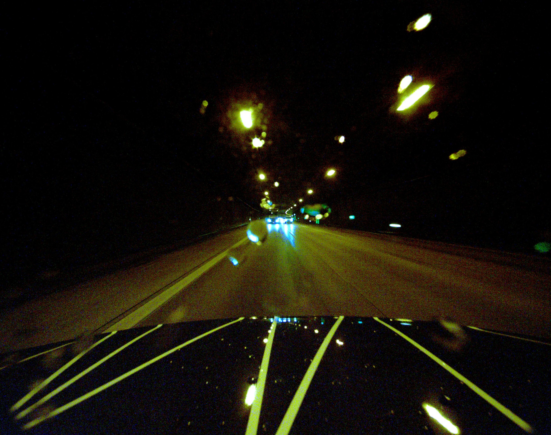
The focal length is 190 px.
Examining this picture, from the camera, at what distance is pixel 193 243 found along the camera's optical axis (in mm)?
12203

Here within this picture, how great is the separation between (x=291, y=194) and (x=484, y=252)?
86.7 ft

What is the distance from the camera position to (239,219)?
31.5m

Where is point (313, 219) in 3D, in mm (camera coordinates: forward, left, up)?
(51658, -9889, 5)

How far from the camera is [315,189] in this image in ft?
94.2

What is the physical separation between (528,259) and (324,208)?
1325 inches

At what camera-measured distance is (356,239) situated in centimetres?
1329

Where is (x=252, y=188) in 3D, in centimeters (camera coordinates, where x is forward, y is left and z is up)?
(2746, 336, 445)

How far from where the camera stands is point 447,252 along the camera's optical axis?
321 inches

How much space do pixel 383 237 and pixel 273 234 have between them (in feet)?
29.8

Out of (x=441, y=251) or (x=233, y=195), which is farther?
(x=233, y=195)

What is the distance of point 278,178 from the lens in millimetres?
21092

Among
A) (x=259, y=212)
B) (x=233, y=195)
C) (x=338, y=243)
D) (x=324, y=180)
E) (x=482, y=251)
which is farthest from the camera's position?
(x=259, y=212)

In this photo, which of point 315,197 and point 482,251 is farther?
point 315,197

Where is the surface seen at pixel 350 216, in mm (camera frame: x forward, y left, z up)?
(26364, -10060, 419)

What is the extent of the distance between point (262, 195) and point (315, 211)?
19085mm

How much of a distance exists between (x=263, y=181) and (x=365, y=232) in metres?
12.3

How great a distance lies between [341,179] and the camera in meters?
21.8

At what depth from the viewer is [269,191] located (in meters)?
30.7

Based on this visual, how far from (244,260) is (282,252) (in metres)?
2.12

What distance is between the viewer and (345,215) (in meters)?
28.4

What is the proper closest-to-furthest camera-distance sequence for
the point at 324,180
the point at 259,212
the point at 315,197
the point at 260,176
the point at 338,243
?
the point at 338,243 < the point at 260,176 < the point at 324,180 < the point at 315,197 < the point at 259,212
